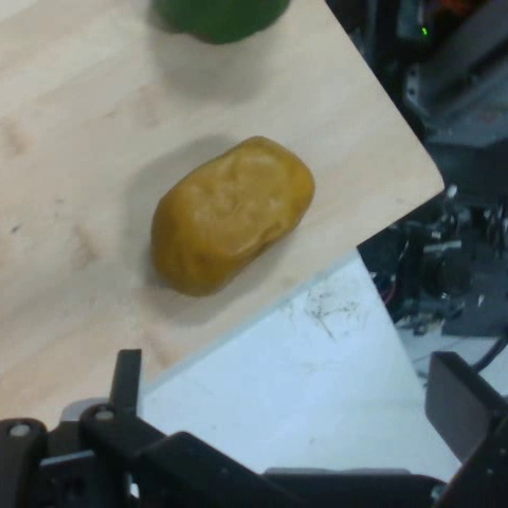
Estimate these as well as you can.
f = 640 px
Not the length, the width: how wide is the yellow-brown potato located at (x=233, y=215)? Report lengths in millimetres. About 52 millimetres.
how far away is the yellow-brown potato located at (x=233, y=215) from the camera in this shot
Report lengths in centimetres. Roughly 30.7 centimetres from the viewpoint.
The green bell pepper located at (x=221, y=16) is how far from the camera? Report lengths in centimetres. Estimated at 33.4 centimetres.
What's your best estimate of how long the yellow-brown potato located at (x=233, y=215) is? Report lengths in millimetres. 91 millimetres or so.
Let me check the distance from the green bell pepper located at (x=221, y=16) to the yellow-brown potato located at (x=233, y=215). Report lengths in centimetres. About 10.8 centimetres apart.
